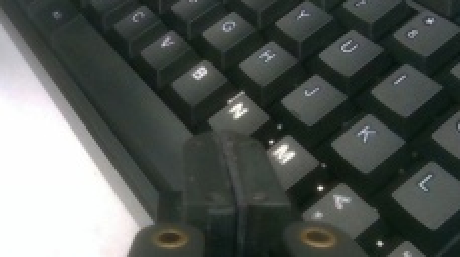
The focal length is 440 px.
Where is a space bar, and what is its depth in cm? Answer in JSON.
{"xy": [153, 133], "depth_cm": 13.0}
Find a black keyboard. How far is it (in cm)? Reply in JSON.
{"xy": [254, 15], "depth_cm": 14.4}
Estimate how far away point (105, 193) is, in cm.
14.4
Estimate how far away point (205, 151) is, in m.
0.09
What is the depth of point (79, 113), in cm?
14.6
